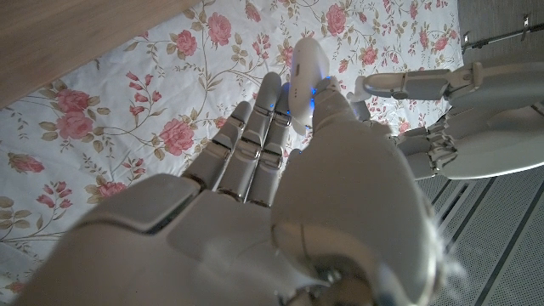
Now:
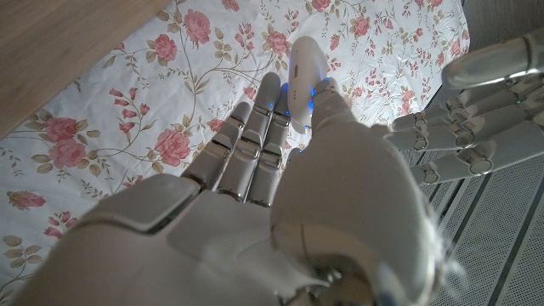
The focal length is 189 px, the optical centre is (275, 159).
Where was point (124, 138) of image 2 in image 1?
[132, 121]
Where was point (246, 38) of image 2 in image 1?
[263, 48]
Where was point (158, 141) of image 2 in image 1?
[164, 129]
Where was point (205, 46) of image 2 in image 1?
[223, 48]
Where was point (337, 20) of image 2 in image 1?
[348, 47]
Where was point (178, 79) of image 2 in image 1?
[193, 74]
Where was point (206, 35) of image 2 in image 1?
[226, 38]
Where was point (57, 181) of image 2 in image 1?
[59, 150]
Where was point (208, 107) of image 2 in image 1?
[217, 105]
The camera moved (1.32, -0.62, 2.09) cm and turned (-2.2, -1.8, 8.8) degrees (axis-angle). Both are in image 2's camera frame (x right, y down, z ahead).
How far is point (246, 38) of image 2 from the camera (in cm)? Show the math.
Match in image 1: (263, 48)
Lens distortion: small, but non-square pixels can throw off triangulation
Depth by eye ≈ 50.2 cm
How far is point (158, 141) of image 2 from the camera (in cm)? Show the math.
Match in image 1: (164, 129)
Lens distortion: small
With the camera's turn undone = (164, 129) rotated by (2.2, 1.8, -8.8) degrees = (168, 139)
Parallax in x = 168 − 158 = 10 px
Pixels from centre = 168 − 275 = -107 px
Depth = (focal length × move right − pixels from centre × move ahead) ÷ parallax = (189 × 1.32 − (-107) × 2.09) ÷ 10 = (249.48 − (-223.63)) ÷ 10 = 473.11 ÷ 10 = 47.3 cm
